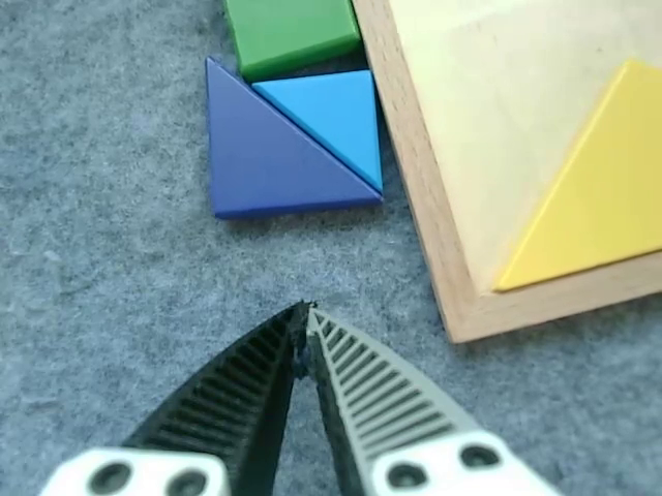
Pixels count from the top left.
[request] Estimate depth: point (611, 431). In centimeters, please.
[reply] 12 cm
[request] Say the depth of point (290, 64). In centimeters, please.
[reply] 13 cm
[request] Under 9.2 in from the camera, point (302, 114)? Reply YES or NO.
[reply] YES
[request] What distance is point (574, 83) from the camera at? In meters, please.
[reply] 0.13 m
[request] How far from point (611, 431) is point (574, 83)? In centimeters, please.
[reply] 9 cm
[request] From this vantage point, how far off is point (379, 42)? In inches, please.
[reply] 5 in
